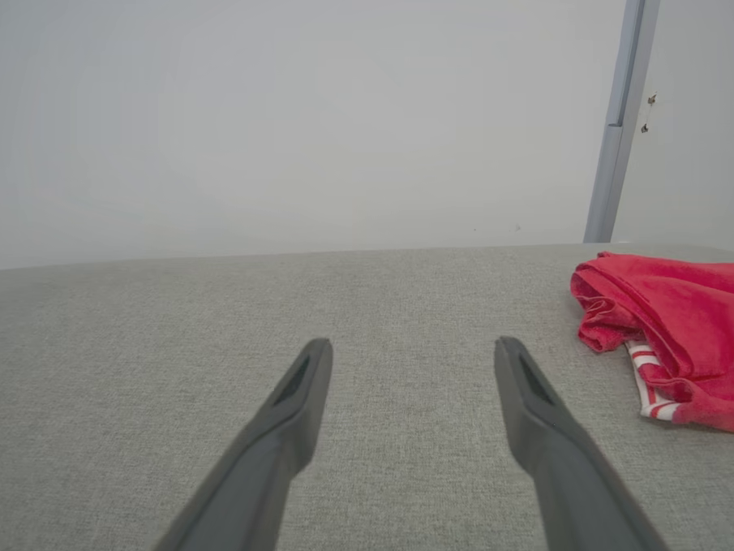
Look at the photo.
The point at 1,125 sits deeper in the scene than the point at 430,274, by 22 cm.
The point at 492,250 sits deeper in the scene than the point at 637,294, by 17 cm.
The point at 400,27 sits deeper in the scene than the point at 262,487, by 44 cm.
The distance between the lens and the point at 560,432 is 7 cm.
Measured point to point, the point at 1,125 and the point at 637,294 are 80 cm apart.
The distance from the point at 560,432 to the point at 492,250 is 35 cm.
